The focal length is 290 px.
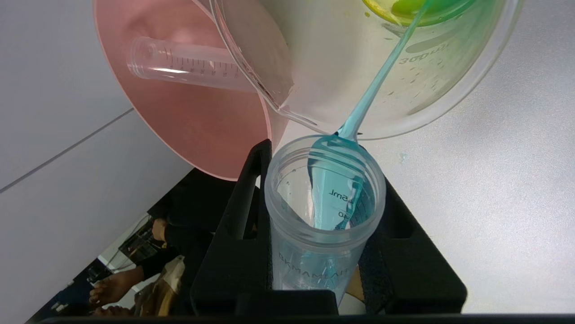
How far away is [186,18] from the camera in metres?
0.215

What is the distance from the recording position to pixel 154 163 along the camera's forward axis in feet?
1.768

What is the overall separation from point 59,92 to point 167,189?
16.98 inches

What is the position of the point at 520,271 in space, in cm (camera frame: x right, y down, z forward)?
(18.7, 8.8, 22.7)

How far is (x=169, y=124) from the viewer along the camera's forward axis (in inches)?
9.96

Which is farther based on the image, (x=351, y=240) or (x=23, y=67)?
(x=23, y=67)

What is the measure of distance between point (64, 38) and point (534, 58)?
0.335 meters

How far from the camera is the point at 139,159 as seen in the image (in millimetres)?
487

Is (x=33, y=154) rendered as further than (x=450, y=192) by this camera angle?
Yes

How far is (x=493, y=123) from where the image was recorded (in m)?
0.169

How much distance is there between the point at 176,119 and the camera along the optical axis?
0.256 meters

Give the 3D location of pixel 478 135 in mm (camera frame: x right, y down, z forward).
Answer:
(120, -15, 179)

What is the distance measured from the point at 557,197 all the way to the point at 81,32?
38.5 centimetres

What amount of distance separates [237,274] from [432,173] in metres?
0.190

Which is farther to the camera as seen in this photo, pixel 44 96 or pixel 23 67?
pixel 44 96

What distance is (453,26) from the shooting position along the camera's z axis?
0.478 feet

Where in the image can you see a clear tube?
[189,65]

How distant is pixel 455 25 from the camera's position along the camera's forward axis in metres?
0.145
